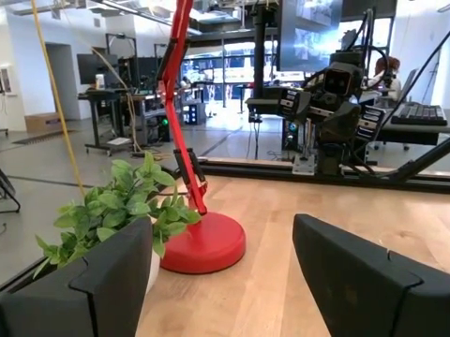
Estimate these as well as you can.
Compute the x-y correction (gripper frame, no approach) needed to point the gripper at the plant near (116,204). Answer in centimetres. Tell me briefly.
Shift 8.4 cm to the left and 7.4 cm down.
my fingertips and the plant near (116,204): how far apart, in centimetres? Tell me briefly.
Looks like 20.0 cm.
